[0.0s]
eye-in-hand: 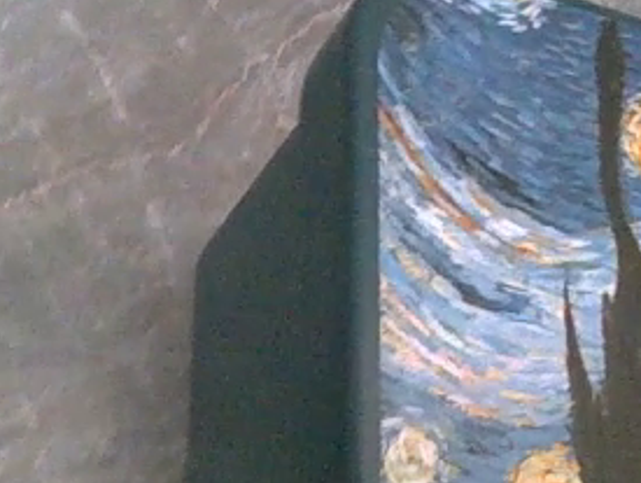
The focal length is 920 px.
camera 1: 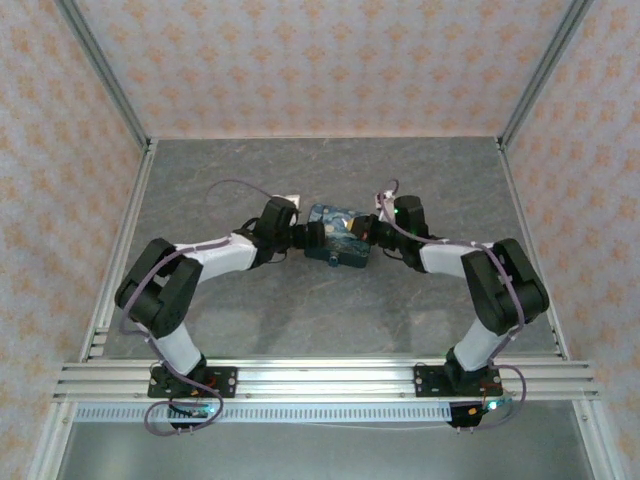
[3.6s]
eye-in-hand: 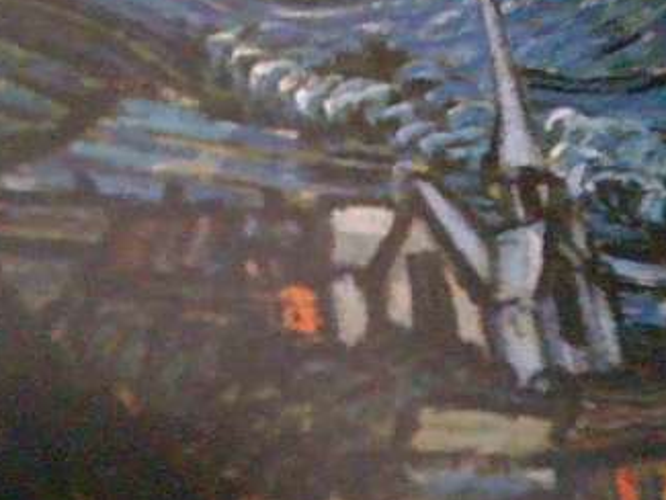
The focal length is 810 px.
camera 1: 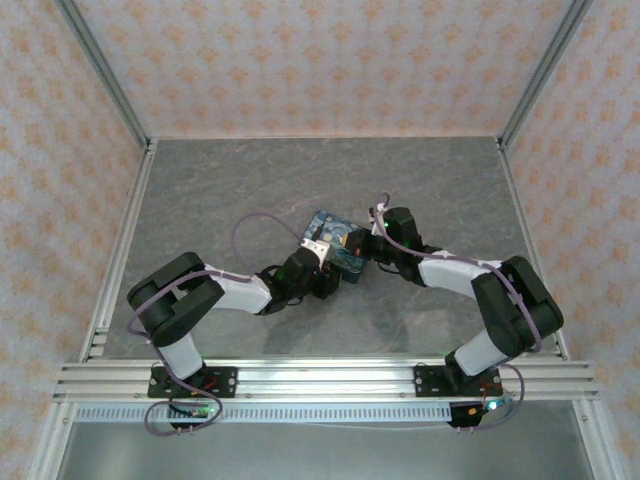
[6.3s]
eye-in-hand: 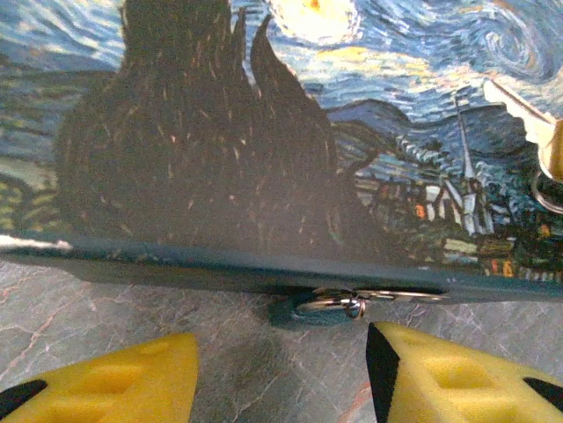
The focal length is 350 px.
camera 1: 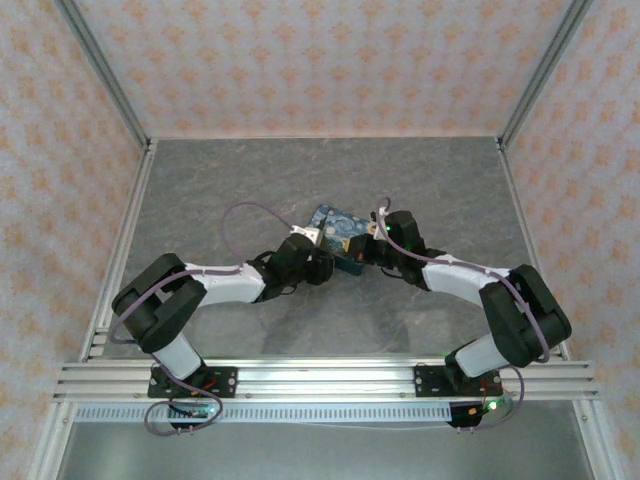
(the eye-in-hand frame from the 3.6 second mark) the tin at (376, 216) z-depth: 6.4 centimetres.
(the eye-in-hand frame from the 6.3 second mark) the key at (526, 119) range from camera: 8.4 centimetres.
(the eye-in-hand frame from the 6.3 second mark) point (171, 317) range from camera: 11.9 centimetres.
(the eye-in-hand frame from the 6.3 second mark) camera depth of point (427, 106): 8.0 centimetres.
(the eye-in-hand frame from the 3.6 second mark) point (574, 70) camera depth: 7.8 centimetres.
